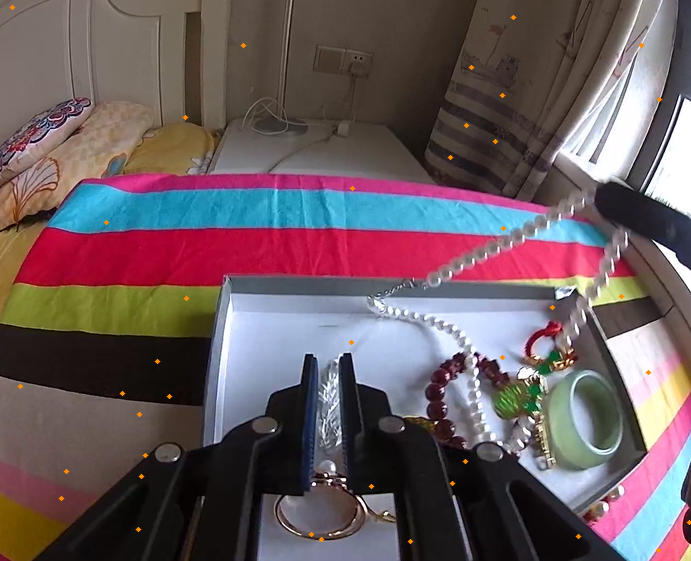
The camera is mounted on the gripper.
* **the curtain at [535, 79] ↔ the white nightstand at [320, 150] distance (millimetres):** 583
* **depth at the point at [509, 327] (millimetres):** 227
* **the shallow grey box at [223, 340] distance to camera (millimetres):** 157
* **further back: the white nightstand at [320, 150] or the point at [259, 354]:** white nightstand at [320, 150]
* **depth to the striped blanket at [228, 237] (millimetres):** 248
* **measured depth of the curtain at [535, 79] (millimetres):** 545
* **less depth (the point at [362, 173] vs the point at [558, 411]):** point at [558, 411]
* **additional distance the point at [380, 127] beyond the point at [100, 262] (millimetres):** 739
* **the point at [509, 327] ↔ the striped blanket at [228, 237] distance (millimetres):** 241
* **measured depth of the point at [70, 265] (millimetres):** 192
